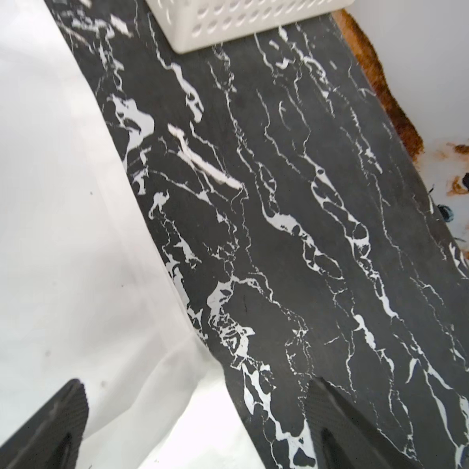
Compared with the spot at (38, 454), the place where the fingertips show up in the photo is higher.
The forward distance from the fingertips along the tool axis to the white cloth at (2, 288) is 2.5 inches.
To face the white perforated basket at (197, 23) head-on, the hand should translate 0.1 inches to the left and 5.3 inches up.
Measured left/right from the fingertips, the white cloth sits 4.6 inches to the left.
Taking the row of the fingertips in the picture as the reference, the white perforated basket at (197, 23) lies above it.
